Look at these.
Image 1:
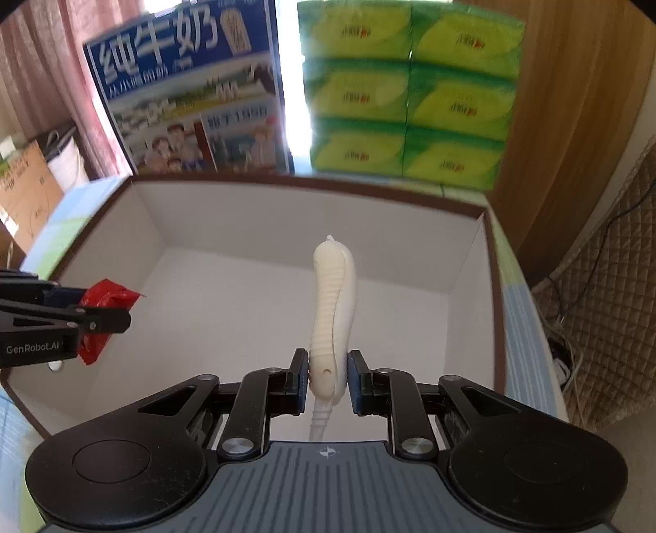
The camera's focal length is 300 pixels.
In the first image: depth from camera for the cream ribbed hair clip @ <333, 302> 0.153 metres
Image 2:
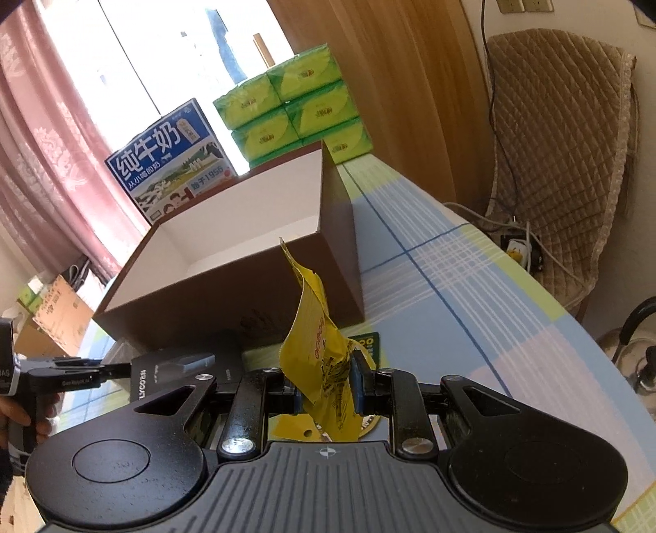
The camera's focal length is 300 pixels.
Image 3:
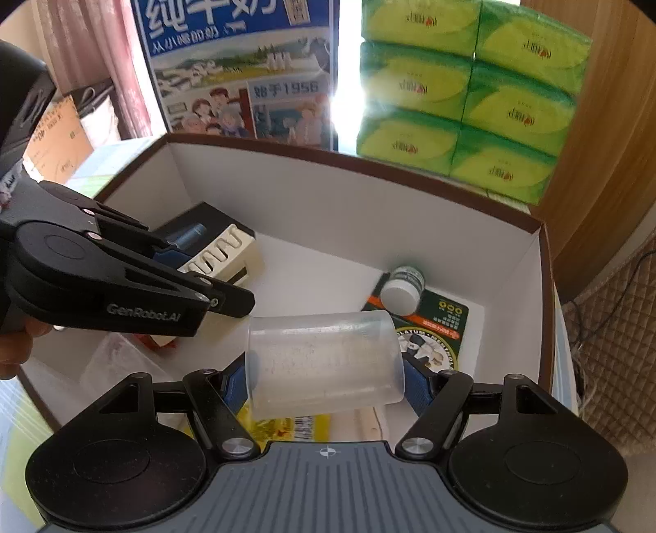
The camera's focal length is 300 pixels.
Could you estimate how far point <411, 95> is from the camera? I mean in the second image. 0.676 metres
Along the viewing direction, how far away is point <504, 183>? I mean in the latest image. 0.340 metres
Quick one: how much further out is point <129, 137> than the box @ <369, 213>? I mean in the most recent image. 0.976 metres
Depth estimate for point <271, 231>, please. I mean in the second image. 0.531 metres
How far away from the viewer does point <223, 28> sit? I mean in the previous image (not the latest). 1.469 metres
